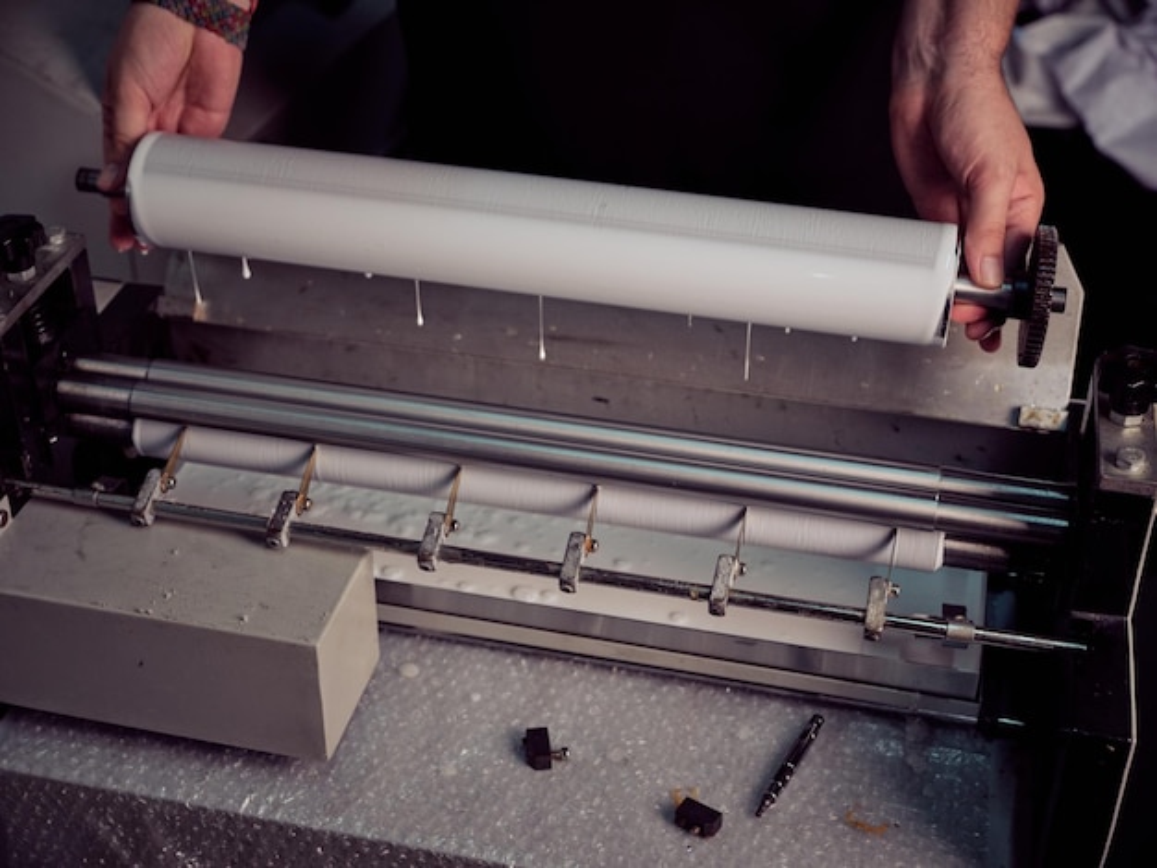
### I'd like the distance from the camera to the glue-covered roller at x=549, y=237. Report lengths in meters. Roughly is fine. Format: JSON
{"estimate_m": 1.4}

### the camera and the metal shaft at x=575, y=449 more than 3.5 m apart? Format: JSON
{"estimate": false}

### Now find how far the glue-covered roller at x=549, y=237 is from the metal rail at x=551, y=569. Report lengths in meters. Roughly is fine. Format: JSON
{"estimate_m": 0.2}

